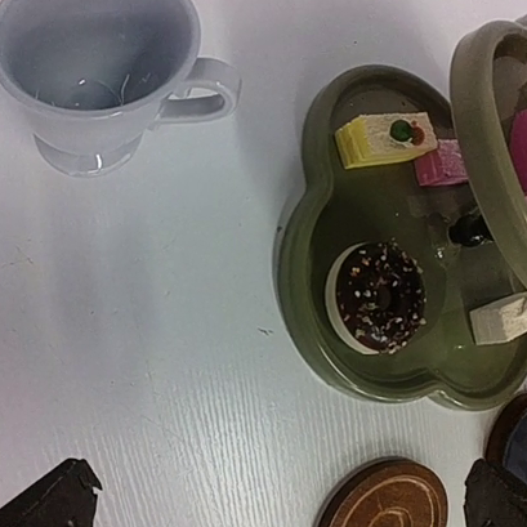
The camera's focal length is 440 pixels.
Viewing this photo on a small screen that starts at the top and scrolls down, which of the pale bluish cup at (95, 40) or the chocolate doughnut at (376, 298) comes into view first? The pale bluish cup
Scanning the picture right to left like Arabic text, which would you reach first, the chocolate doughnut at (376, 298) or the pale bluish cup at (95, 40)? The chocolate doughnut
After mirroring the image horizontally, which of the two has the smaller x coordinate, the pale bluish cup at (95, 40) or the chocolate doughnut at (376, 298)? The chocolate doughnut
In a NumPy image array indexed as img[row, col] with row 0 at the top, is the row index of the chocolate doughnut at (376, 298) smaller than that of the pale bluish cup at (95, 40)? No
